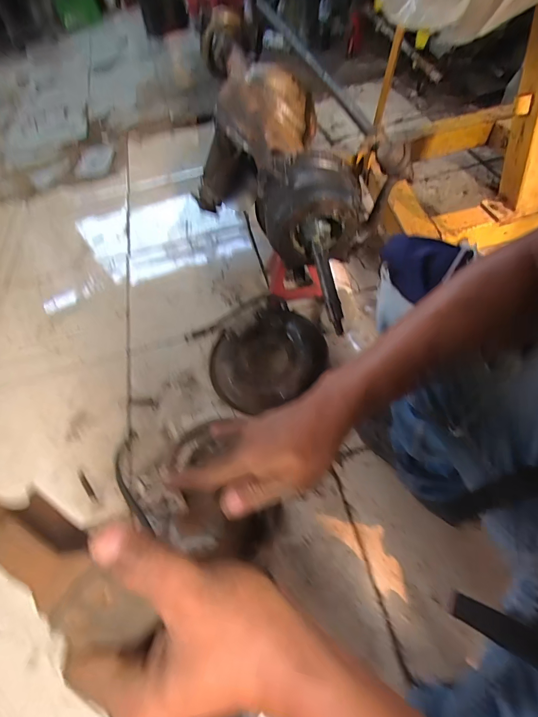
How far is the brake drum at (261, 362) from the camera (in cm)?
84.2
